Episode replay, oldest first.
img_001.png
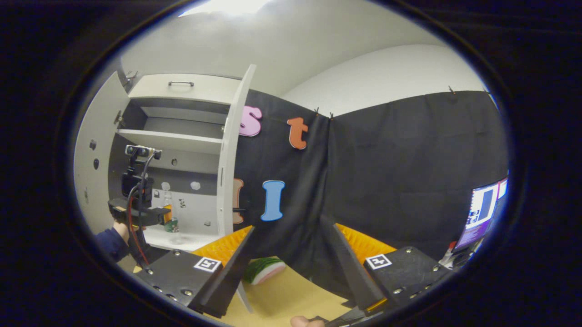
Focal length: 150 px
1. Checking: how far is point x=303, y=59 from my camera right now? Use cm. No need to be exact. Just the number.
138
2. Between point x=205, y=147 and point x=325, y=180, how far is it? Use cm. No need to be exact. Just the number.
88
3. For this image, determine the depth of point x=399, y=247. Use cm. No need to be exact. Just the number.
58
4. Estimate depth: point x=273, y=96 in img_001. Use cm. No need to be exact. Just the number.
95
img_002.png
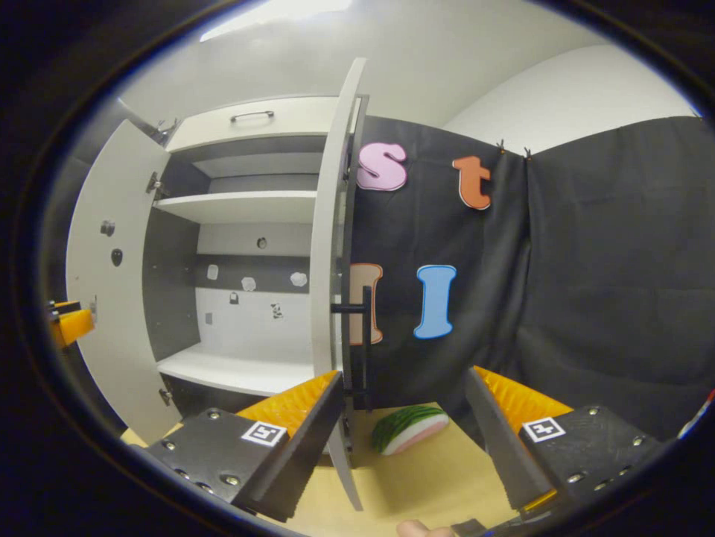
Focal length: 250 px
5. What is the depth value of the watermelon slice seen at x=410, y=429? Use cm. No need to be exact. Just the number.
59
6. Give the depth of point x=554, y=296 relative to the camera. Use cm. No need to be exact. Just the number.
68
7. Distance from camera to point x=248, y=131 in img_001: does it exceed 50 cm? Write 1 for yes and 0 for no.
1
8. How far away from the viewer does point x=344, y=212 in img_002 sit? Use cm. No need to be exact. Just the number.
41
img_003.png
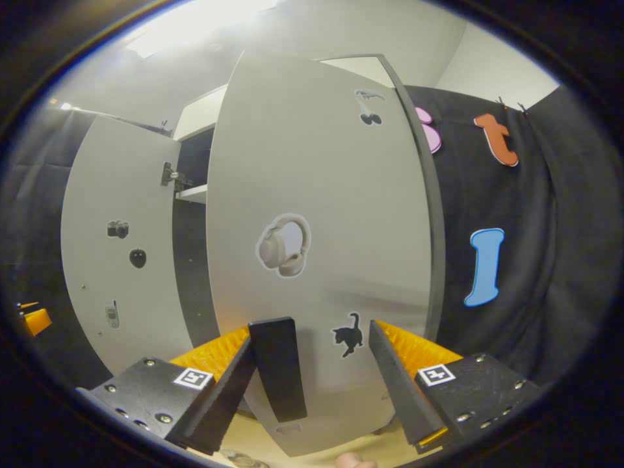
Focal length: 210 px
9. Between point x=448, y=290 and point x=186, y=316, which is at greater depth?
point x=448, y=290
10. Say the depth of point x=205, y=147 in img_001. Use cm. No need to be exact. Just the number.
49
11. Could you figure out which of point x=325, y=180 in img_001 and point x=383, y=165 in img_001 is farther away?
point x=325, y=180 in img_001
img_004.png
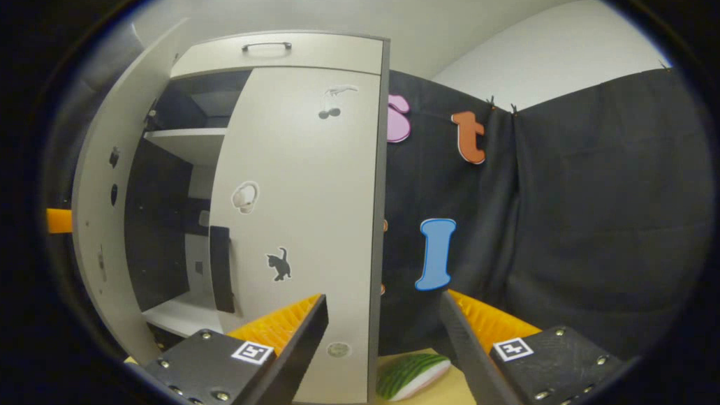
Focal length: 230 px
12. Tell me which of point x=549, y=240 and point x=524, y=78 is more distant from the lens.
point x=524, y=78
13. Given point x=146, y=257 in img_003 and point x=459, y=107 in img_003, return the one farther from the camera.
point x=459, y=107 in img_003
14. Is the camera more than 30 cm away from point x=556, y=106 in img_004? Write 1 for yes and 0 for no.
1
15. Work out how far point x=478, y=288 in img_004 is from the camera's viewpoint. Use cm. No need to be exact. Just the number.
79
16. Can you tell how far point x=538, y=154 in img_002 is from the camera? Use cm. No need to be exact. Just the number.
75
